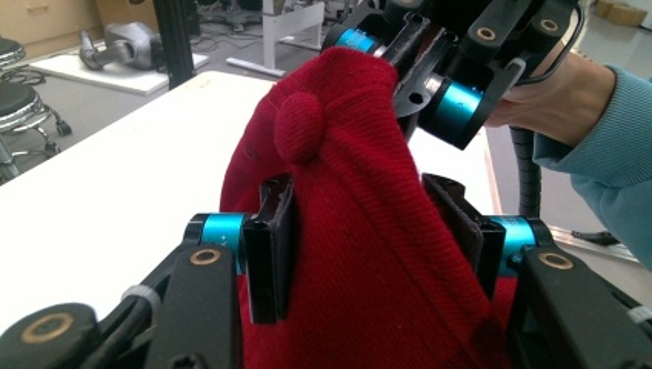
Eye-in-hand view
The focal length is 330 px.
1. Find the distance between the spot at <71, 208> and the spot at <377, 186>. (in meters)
around 0.401 meters
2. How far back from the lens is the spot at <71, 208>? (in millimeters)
around 354 millimeters
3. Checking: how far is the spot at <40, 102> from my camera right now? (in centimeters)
around 101.1 centimeters
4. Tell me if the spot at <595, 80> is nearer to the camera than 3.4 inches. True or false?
false
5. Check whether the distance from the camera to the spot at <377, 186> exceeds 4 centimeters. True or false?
true
